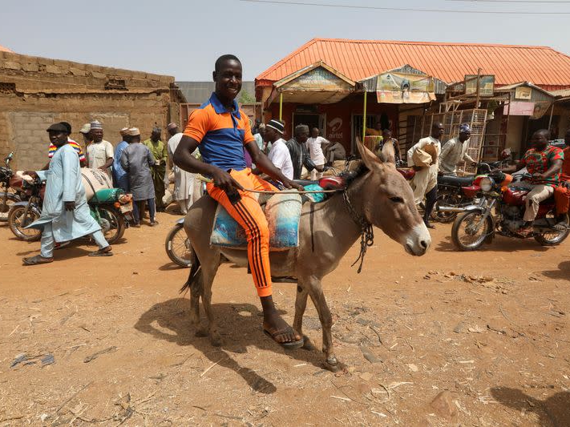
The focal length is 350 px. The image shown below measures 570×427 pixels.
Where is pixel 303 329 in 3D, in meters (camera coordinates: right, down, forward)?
(0.20, 1.28, 3.89)

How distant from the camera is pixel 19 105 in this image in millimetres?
12466

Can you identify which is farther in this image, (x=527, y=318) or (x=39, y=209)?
(x=39, y=209)

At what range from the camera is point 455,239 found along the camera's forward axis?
677 cm

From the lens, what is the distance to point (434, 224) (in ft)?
28.9

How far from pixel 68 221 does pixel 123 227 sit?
117 cm

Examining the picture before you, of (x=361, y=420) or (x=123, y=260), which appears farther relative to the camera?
(x=123, y=260)

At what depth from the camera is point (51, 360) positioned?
3.34m

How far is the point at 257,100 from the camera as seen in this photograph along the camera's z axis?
19.9 meters

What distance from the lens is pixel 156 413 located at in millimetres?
2661

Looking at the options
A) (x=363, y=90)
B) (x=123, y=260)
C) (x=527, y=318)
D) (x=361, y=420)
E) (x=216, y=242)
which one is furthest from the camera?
(x=363, y=90)

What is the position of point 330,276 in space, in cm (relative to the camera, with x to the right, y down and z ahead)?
(70, 97, 545)

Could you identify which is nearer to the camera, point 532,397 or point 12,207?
point 532,397

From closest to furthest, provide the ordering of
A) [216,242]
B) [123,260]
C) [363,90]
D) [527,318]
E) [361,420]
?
[361,420], [216,242], [527,318], [123,260], [363,90]

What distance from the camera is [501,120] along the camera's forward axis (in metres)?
16.7

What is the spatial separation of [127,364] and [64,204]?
153 inches

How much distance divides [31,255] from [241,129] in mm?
5620

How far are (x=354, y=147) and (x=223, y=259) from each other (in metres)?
14.4

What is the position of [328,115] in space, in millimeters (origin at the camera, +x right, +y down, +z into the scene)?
(2100, -4746, 17221)

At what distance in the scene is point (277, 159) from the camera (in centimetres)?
660

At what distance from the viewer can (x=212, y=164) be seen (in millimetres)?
3126

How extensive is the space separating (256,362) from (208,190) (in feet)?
5.47

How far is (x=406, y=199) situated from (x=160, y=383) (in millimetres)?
2553
